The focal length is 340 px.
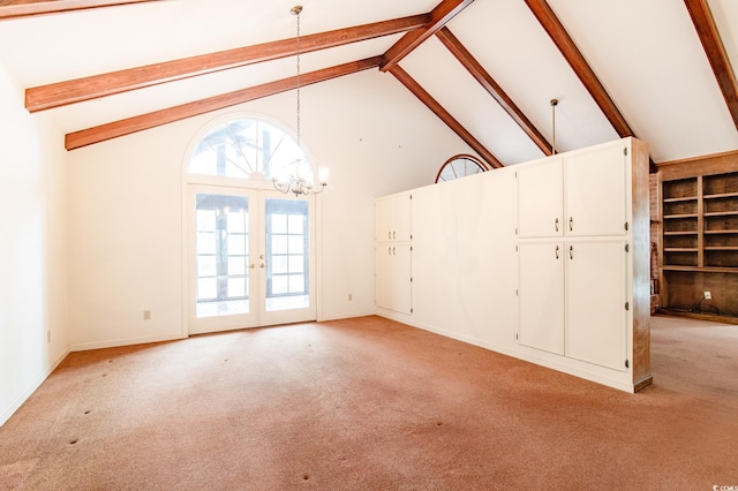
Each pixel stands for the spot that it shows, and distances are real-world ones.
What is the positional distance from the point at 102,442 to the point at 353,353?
91.1 inches

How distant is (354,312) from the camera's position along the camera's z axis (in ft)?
19.1

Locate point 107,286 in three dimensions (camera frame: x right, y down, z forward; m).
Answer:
(-3.19, 0.50, 4.13)

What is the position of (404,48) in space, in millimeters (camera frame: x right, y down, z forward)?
(522, -2920, 5020)

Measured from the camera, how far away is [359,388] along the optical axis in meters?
2.91

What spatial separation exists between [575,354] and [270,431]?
2.78m

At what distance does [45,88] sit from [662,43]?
20.5 ft

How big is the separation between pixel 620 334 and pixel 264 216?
4.53 meters

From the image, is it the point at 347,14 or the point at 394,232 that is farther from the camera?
the point at 394,232

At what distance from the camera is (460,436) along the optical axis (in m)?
2.16

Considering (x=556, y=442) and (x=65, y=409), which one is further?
(x=65, y=409)

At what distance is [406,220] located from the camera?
17.6 ft

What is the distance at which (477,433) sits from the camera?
7.17 ft

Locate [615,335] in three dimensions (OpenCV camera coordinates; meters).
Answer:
(2.12, 0.78, 2.91)

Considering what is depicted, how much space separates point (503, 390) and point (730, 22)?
14.9 ft

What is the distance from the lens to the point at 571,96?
196 inches

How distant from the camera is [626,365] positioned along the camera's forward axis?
282cm

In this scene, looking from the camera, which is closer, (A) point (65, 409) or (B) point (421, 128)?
(A) point (65, 409)

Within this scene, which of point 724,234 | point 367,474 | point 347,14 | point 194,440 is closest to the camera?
point 367,474

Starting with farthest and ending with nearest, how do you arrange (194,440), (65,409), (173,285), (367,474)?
(173,285) > (65,409) > (194,440) > (367,474)

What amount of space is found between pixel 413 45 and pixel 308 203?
2.79 meters

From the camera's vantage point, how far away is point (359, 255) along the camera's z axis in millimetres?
5867

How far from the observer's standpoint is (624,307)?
2.85m
